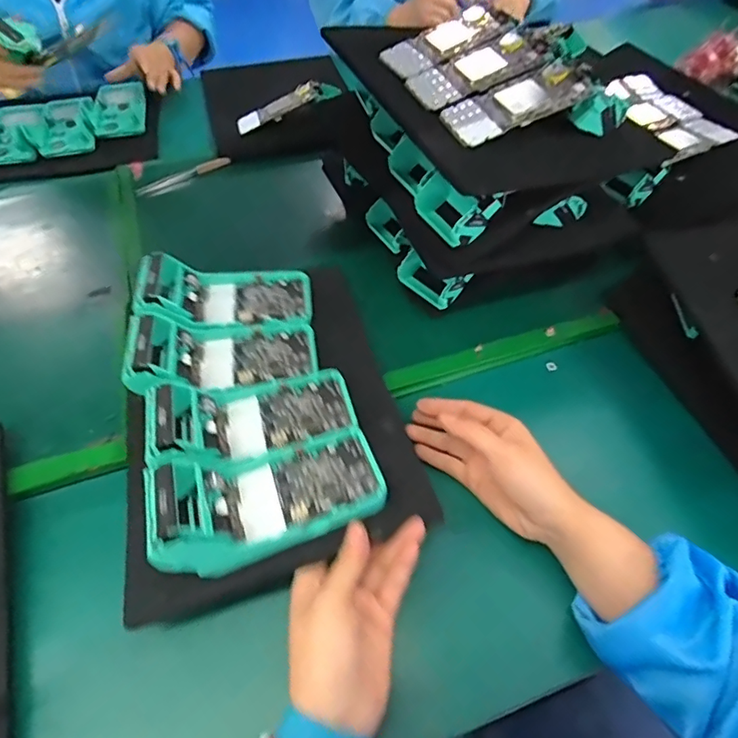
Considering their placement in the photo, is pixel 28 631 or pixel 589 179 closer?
pixel 28 631

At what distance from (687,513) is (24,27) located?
3.306ft

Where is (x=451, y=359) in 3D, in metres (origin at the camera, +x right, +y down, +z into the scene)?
(0.090, -0.010, 0.548)

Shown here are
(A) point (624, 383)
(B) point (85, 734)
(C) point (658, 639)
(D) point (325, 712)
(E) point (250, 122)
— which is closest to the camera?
(D) point (325, 712)

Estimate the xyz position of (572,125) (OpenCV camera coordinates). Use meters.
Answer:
(0.199, -0.239, 0.492)

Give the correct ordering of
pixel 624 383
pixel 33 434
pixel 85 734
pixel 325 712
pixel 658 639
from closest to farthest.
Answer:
pixel 325 712 < pixel 658 639 < pixel 85 734 < pixel 33 434 < pixel 624 383

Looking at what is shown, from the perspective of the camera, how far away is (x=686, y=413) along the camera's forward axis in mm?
522

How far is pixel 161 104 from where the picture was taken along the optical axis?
88.5 cm

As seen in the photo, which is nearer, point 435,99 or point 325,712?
point 325,712

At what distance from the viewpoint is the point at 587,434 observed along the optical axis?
578 millimetres

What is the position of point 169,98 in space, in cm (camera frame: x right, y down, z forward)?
(-35.4, -48.1, 89.3)

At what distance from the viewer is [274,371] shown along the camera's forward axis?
1.634 feet

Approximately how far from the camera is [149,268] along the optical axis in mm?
506

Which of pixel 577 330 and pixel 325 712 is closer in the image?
pixel 325 712

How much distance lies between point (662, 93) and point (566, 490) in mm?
616

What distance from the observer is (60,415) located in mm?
503

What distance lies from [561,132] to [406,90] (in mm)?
163

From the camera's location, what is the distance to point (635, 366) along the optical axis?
0.561m

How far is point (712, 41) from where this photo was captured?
86.8 cm

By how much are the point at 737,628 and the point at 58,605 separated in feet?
1.699

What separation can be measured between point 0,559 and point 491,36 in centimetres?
69.0

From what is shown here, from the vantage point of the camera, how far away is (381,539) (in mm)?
391

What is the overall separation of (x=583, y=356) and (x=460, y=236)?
0.217 m
